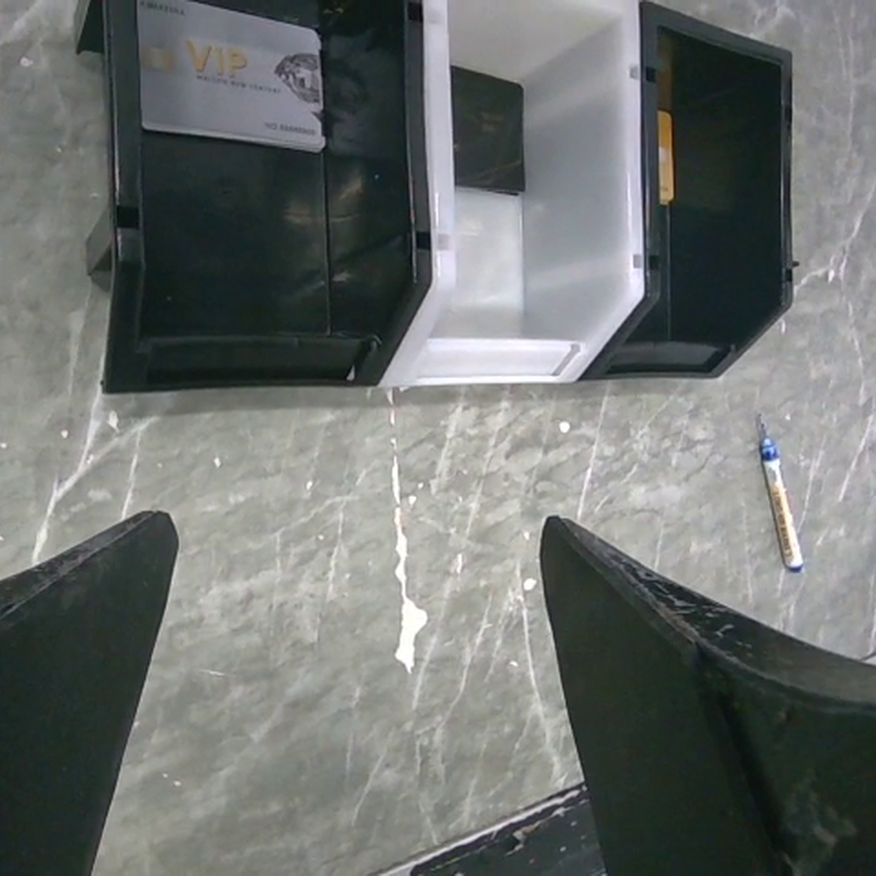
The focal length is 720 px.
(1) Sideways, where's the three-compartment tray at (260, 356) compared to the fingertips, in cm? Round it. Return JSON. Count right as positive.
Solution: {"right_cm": -5}
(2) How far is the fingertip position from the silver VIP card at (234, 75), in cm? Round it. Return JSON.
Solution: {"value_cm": 26}
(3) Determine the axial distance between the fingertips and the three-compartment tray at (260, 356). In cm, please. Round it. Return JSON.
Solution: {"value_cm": 13}
